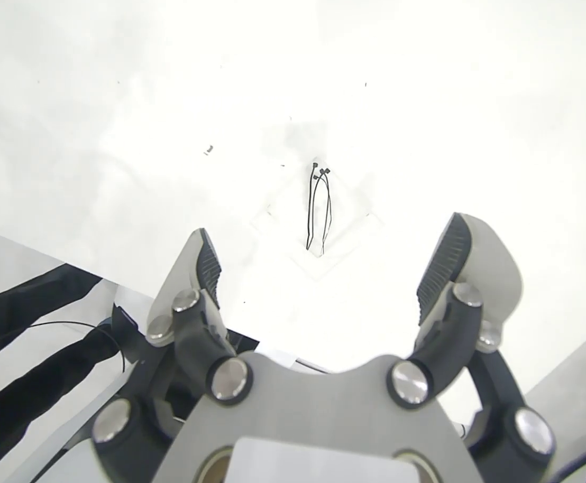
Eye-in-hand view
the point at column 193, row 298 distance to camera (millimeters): 92
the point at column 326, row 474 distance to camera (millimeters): 48
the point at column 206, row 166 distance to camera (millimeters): 252
